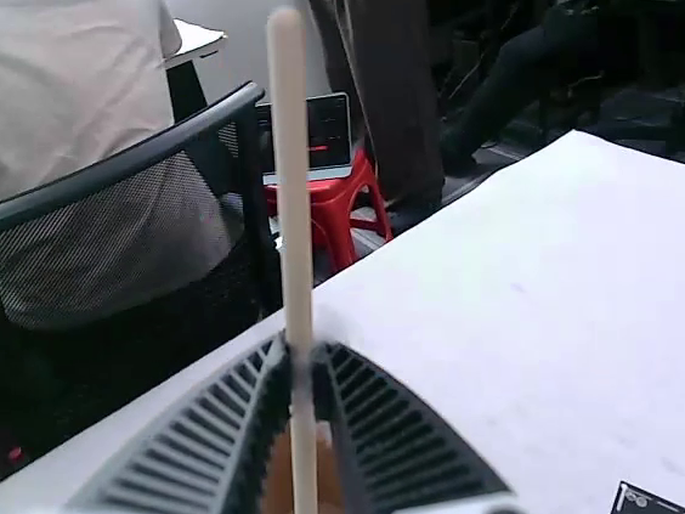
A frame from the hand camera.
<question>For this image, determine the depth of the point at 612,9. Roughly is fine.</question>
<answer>~160 centimetres</answer>
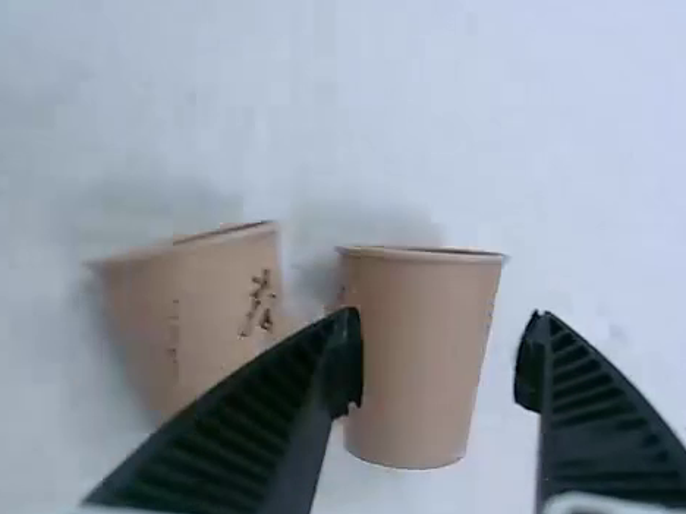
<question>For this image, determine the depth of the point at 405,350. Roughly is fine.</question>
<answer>~25 centimetres</answer>
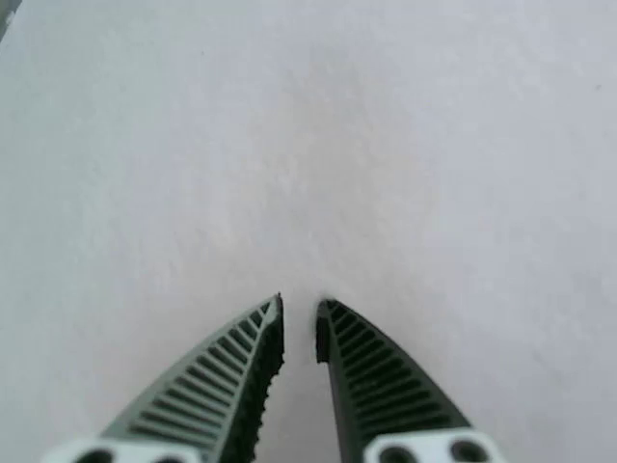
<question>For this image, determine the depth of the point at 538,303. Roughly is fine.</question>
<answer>~11 centimetres</answer>
